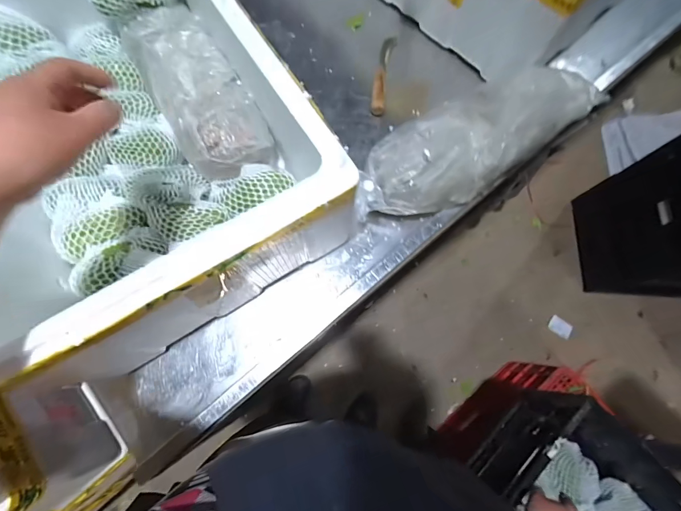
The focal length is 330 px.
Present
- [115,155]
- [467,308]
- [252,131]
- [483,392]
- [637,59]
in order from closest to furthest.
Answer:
[252,131]
[115,155]
[637,59]
[483,392]
[467,308]

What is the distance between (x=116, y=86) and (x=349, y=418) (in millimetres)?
1079

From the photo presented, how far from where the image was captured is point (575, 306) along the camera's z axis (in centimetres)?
129.0

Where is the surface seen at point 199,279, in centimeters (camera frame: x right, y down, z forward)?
(-13.3, 2.2, 31.2)

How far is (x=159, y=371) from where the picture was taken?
1.513ft

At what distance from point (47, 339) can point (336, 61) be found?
1.907ft

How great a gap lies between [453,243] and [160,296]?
106.3 centimetres

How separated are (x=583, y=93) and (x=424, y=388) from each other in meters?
1.021

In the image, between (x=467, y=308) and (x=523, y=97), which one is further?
(x=467, y=308)

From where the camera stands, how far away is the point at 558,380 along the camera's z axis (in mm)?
939

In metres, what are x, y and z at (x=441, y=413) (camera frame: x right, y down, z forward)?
(0.357, 0.557, 1.171)

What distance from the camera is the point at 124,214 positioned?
45.1 cm

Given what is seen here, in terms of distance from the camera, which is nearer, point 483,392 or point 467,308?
point 483,392

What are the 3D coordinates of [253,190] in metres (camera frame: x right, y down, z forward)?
(-0.120, -0.090, 0.460)

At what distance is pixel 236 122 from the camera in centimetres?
43.3

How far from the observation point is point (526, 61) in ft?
1.607

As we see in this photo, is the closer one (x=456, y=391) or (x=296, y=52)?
(x=296, y=52)

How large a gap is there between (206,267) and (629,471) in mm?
924

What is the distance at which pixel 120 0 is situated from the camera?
0.471 metres

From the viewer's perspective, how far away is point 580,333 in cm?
132.7

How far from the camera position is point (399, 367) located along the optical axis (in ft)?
3.980

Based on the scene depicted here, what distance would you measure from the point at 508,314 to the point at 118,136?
1.308m

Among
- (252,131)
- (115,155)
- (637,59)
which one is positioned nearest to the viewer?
(252,131)
